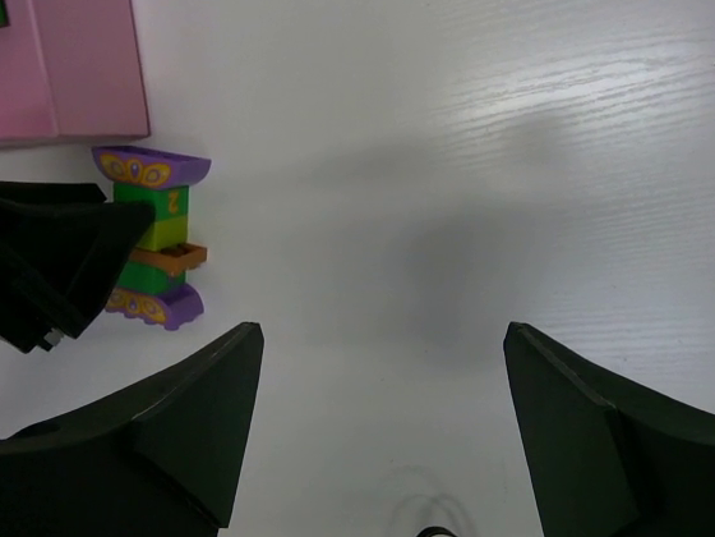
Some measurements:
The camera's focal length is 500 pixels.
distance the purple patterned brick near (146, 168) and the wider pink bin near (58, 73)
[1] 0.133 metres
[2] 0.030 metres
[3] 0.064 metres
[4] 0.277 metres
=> 3
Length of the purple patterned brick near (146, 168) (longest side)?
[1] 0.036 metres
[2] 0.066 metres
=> 2
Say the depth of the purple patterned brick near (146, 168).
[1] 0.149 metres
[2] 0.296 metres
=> 2
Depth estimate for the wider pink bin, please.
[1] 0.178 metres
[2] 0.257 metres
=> 2
